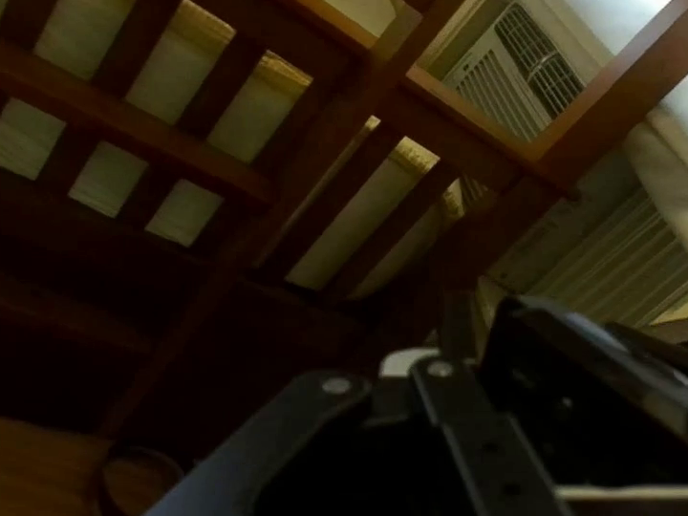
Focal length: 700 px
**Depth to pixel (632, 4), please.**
0.970 meters

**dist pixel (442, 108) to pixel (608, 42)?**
0.332 meters

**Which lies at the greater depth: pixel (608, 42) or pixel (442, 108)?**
pixel (608, 42)

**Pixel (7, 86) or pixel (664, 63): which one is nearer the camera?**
pixel (7, 86)

